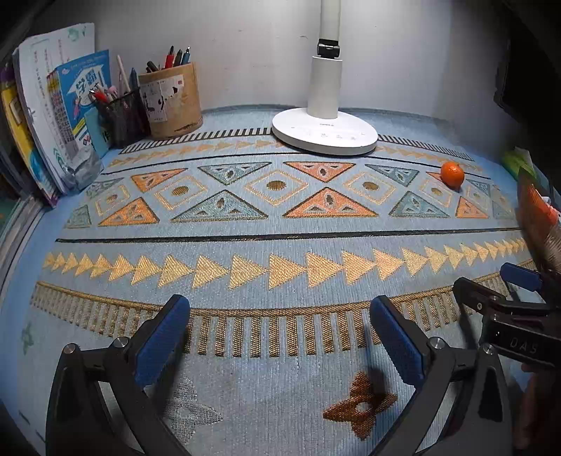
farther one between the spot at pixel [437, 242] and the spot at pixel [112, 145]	the spot at pixel [112, 145]
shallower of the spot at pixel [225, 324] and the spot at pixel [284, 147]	the spot at pixel [225, 324]
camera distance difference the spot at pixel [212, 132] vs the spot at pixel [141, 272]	160 mm
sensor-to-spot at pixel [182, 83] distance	242 mm
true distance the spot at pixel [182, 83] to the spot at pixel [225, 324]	326 mm
